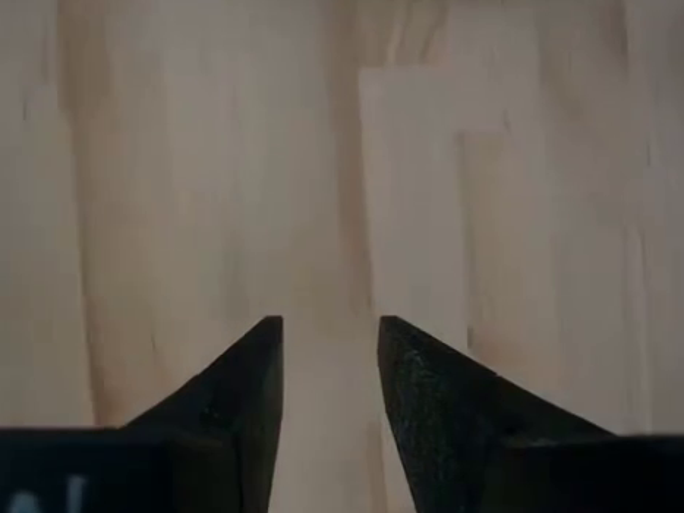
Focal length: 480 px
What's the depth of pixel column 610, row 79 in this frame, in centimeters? 25.4
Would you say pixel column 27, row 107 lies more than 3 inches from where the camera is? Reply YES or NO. YES
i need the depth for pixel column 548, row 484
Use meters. 0.050
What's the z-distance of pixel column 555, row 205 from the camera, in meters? 0.247
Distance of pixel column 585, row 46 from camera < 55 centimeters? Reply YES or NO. YES
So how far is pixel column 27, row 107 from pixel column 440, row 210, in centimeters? 19.9
